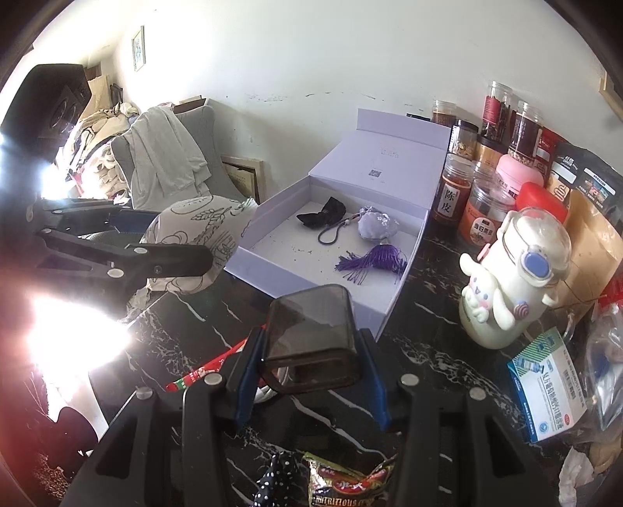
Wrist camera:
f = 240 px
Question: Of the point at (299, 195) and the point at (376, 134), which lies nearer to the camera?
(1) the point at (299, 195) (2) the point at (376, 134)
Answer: 1

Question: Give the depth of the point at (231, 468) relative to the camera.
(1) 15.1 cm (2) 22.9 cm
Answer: 1

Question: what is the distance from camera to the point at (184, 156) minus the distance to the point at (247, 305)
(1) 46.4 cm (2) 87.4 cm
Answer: 1

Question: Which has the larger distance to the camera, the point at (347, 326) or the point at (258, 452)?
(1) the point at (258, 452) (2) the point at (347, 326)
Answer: 1

